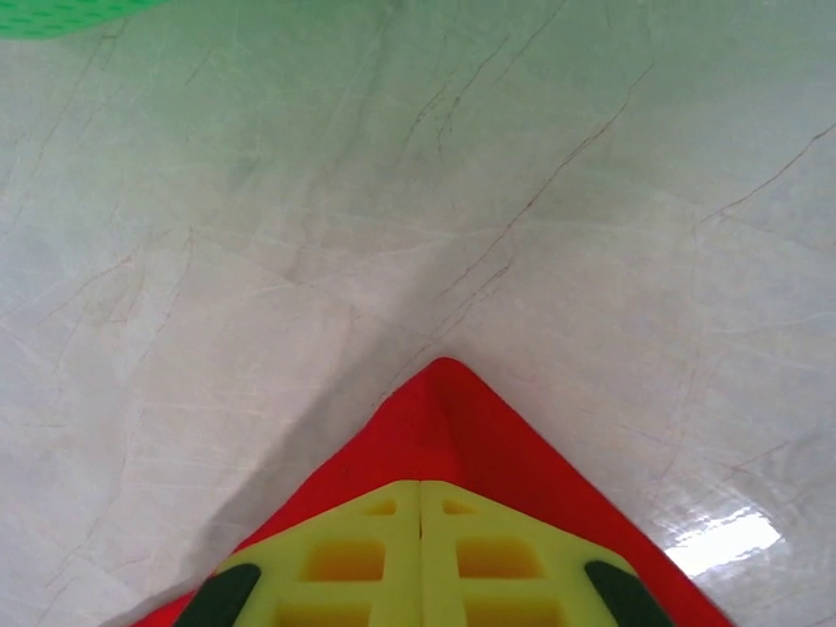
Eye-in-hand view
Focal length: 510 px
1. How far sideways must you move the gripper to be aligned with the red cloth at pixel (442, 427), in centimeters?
0.6 cm to the right, more or less.
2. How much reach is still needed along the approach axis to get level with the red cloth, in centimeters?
Approx. 4.1 cm.
